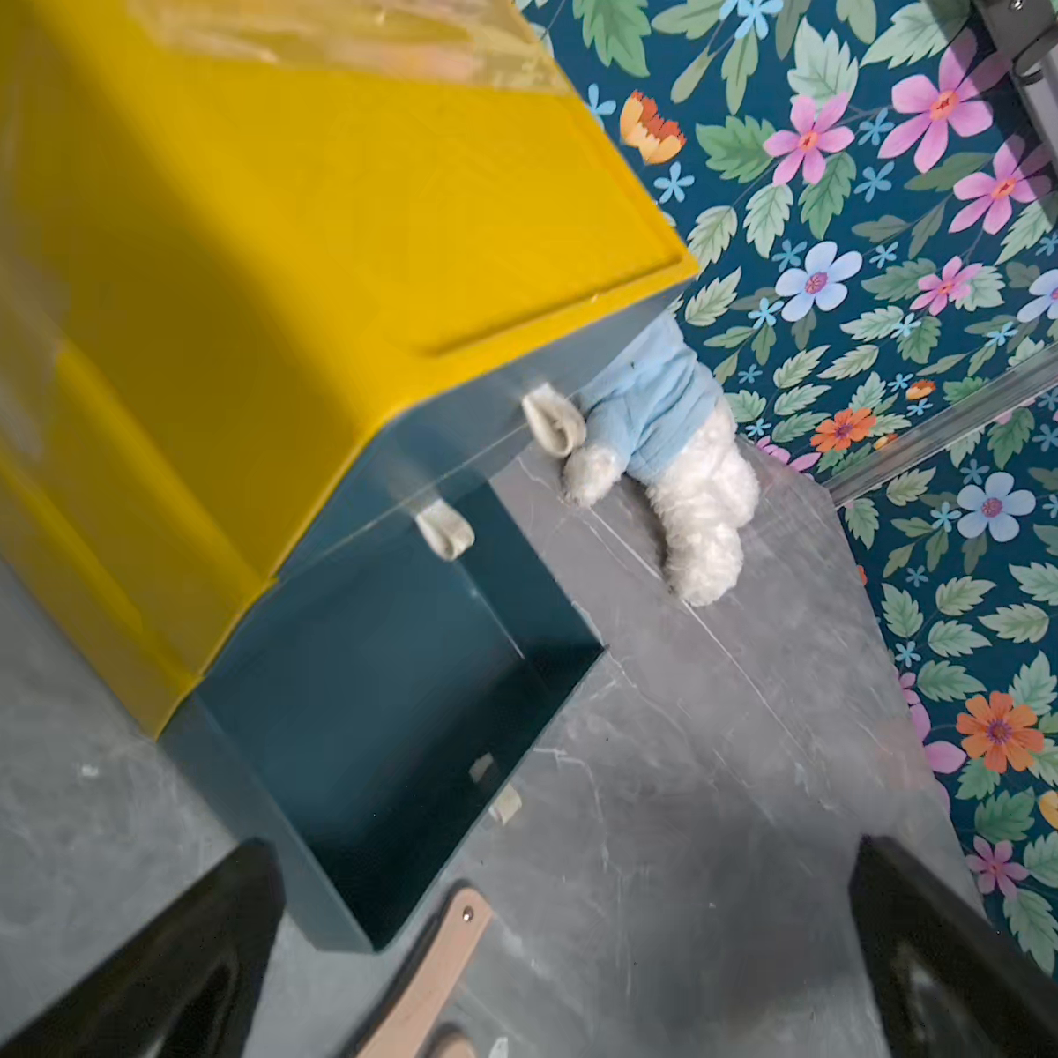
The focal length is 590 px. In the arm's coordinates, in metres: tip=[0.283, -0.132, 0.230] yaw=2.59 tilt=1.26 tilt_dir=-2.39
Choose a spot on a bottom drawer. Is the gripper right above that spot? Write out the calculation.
Bottom drawer: at (409, 666)
Going straight down, the gripper lands at: (216, 976)
Offset right in the picture ≈ 0.050 m
Offset up in the picture ≈ 0.136 m
Picture right, in the arm's axes = (cos(yaw), sin(yaw)) = (cos(2.59), sin(2.59)) = (-0.852, 0.524)
Picture up, in the arm's axes = (-sin(yaw), cos(yaw)) = (-0.524, -0.852)
Move = offset right * picture right + offset up * picture up = 0.050 * (-0.852, 0.524) + 0.136 * (-0.524, -0.852) = (-0.114, -0.090) m
New position = tip + move = (0.283, -0.132) + (-0.114, -0.090) = (0.169, -0.222) m
Length of the move = sqrt((-0.114)^2 + (-0.090)^2) = 0.145 m
Lined up (within 0.02 m)? 0.145 >= 0.02, so no
